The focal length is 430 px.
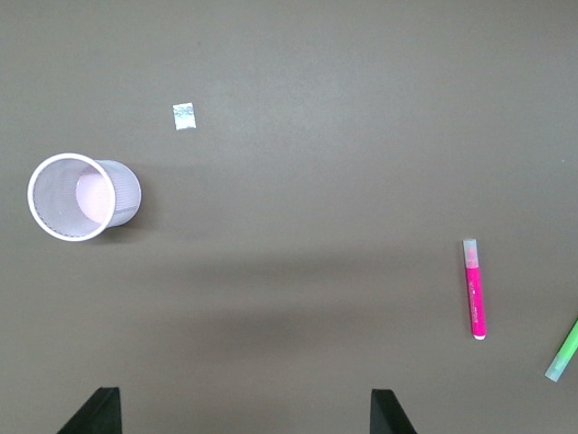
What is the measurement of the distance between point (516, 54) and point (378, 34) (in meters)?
0.167

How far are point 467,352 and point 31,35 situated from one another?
67.6 cm

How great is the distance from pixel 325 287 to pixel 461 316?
0.182 metres

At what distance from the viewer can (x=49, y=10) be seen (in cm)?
50.1

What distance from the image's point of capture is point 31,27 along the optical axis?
19.77 inches

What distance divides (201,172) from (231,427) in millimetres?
345

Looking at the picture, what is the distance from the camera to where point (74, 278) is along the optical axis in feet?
1.752

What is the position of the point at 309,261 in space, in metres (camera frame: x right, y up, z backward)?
(0.026, -0.057, -0.541)

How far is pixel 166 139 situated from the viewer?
0.521m

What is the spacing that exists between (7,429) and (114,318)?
22.4 cm

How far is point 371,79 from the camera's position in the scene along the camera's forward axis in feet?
1.708

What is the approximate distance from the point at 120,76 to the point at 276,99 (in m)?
0.189

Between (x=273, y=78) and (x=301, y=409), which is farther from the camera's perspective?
(x=301, y=409)

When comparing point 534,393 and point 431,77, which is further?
point 534,393

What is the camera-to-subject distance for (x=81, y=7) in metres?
0.502

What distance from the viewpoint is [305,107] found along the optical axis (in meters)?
0.522

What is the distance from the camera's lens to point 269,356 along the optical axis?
1.812 ft

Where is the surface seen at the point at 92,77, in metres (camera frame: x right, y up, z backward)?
(-0.237, 0.169, -0.510)

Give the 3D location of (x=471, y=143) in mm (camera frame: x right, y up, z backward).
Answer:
(223, 90, -532)

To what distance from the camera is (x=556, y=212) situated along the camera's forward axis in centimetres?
54.4
